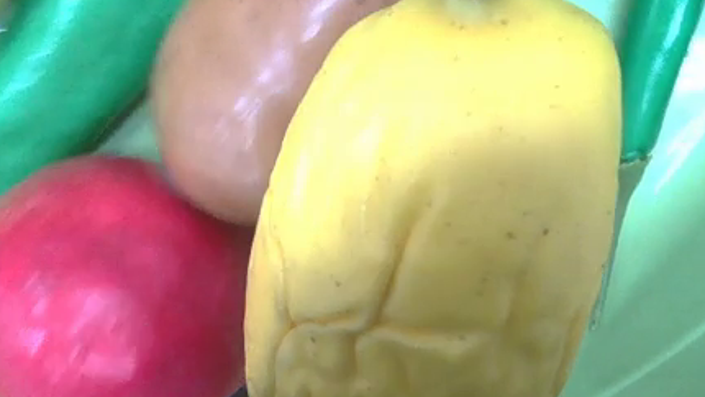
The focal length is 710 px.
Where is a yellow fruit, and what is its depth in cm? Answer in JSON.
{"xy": [436, 217], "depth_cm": 8.1}
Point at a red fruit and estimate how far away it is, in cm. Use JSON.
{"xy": [104, 271], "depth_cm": 13.8}
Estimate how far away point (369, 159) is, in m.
0.080
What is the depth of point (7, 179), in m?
0.171
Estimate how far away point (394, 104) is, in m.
0.078
